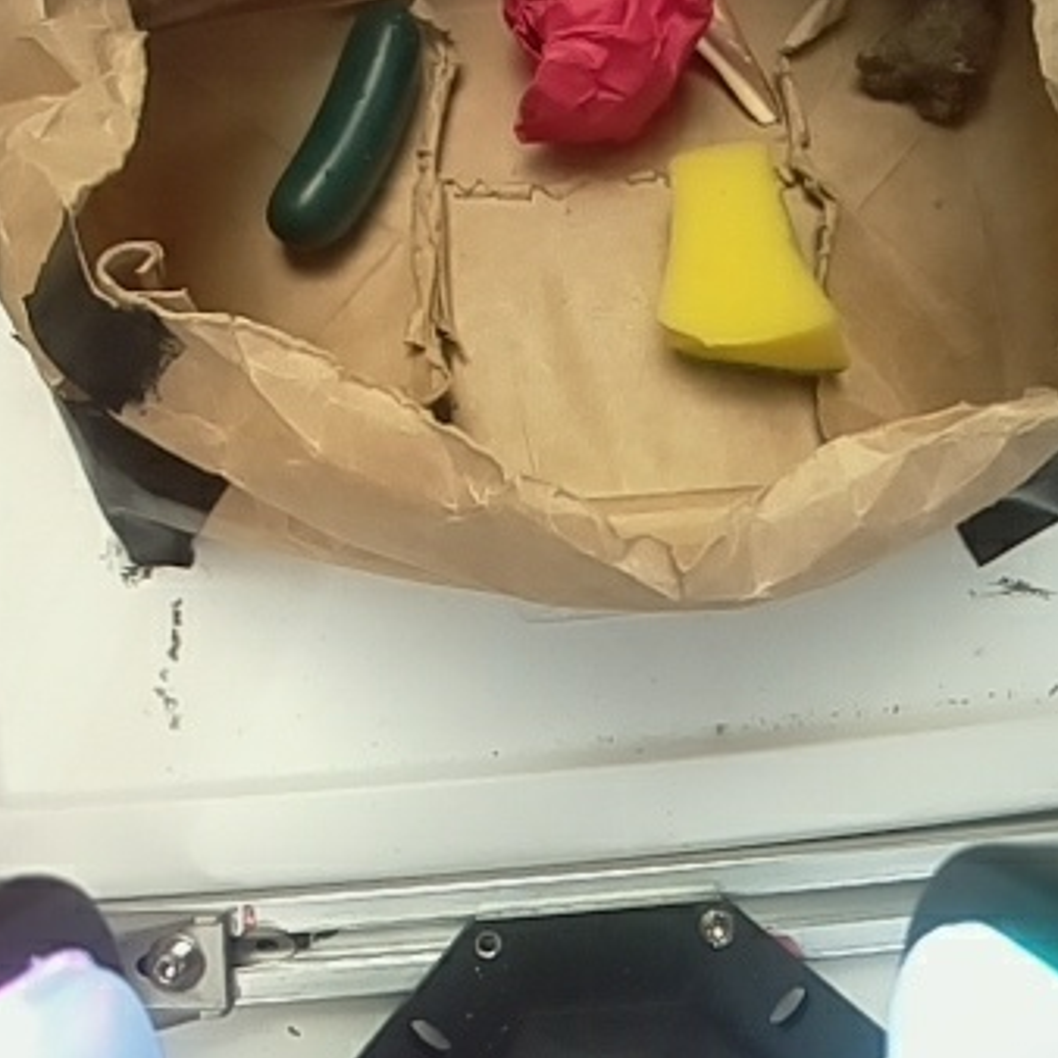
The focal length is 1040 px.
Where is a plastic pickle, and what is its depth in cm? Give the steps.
Pixel: (345, 120)
Endpoints: (299, 251), (412, 14)
Size in the image = √((412 - 299)² + (251 - 14)²) = 263 px
Actual size ≈ 7.4 cm
Distance = focal length · actual size / size in the image = 1040 · 7.4 / 263 = 29.3 cm
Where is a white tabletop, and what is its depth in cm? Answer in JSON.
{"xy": [558, 705], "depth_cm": 28.6}
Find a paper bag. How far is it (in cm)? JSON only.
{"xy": [467, 483], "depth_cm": 16.5}
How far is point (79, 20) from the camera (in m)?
0.203
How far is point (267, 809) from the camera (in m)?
0.287
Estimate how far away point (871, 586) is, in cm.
28.6
